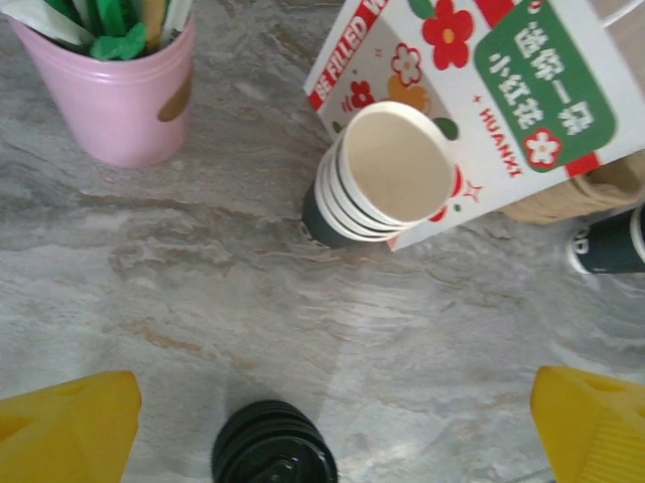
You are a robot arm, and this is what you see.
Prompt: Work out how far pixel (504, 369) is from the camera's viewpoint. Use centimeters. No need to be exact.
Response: roughly 46 centimeters

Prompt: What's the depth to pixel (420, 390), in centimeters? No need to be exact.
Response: roughly 42 centimeters

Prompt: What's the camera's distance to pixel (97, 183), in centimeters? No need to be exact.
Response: roughly 35 centimeters

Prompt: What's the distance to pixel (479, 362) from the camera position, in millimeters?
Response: roughly 447 millimeters

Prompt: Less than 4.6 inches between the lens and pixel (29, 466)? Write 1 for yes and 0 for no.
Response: 1

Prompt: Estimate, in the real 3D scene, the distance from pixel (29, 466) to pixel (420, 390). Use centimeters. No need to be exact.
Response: roughly 40 centimeters

